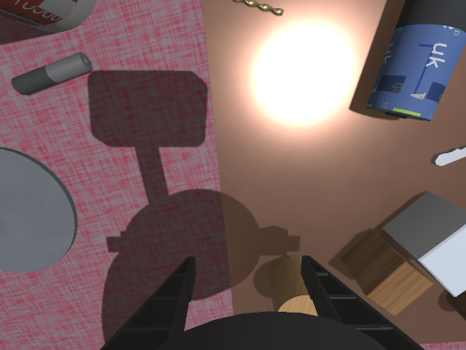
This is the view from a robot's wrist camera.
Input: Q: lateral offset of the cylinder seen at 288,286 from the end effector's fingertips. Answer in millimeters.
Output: 27 right
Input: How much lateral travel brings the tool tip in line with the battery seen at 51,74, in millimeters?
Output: 111 left
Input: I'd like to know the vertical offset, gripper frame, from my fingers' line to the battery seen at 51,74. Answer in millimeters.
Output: 102 up
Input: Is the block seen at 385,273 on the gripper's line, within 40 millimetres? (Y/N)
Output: N
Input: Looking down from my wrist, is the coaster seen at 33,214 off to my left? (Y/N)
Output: Y
